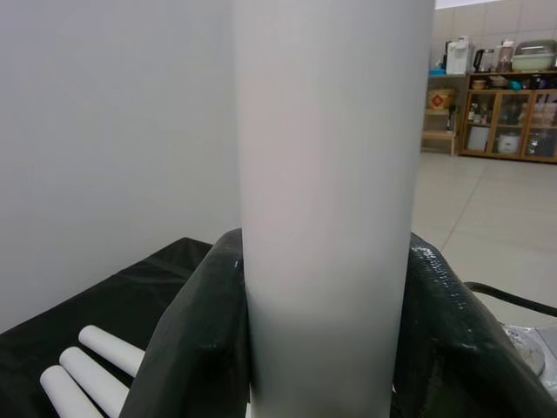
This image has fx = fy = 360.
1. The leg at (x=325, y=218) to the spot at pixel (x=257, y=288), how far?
2 centimeters
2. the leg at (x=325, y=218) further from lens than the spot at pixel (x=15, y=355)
No
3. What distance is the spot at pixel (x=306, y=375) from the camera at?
6 centimeters
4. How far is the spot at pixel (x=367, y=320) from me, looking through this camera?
6 centimeters
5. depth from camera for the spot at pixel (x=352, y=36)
5 centimeters
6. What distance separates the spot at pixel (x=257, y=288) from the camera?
6 centimeters
